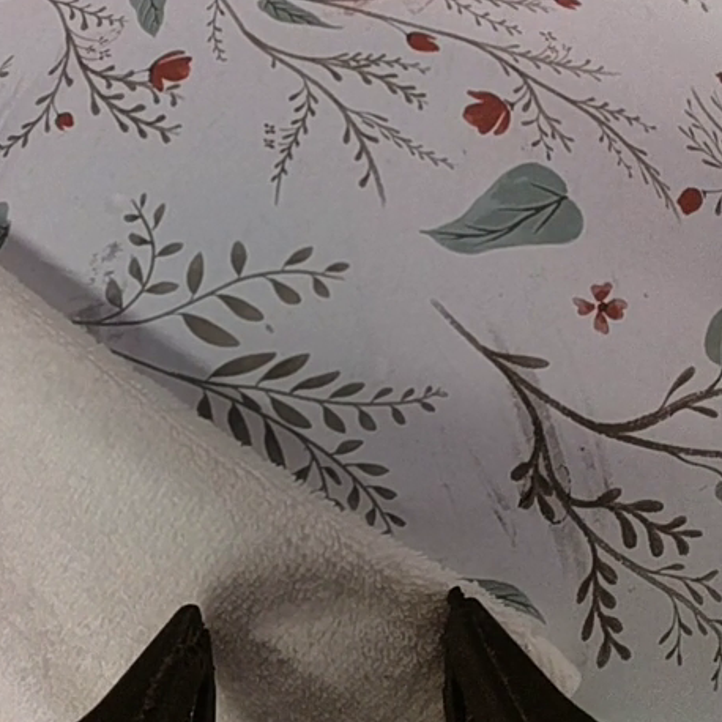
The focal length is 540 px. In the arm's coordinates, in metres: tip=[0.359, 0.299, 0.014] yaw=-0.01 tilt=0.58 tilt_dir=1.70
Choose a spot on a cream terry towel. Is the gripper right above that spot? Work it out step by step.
Cream terry towel: at (22, 509)
Spot straight below the gripper: (328, 627)
Offset right in the image ~ -0.066 m
Offset up in the image ~ 0.020 m
Image right, in the arm's axes = (cos(yaw), sin(yaw)) = (cos(-0.01), sin(-0.01)) = (1.000, -0.010)
Image up, in the arm's axes = (-sin(yaw), cos(yaw)) = (0.010, 1.000)
Move = offset right * image right + offset up * image up = -0.066 * (1.000, -0.010) + 0.020 * (0.010, 1.000) = (-0.066, 0.021) m
Goal = tip + move = (0.359, 0.299) + (-0.066, 0.021) = (0.293, 0.320) m
Distance to move = sqrt((-0.066)**2 + 0.021**2) = 0.069 m
Lined up (within 0.02 m)? 0.069 >= 0.02, so no
